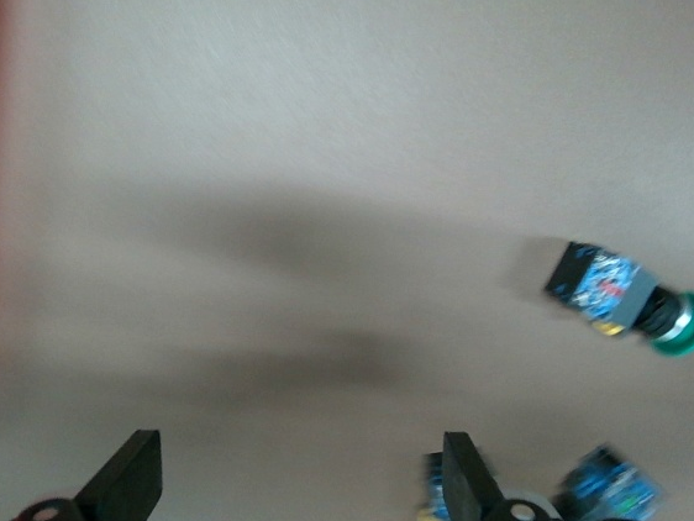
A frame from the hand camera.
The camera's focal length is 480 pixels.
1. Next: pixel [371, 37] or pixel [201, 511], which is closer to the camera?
Pixel [371, 37].
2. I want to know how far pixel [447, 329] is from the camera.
27.7 cm.
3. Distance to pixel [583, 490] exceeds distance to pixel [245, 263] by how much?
4.0 cm.
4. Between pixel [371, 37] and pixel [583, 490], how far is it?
29.1 cm.
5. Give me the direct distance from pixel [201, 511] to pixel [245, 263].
15.8 cm.
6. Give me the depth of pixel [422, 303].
27.1 cm.
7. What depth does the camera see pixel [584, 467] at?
30.5 cm.
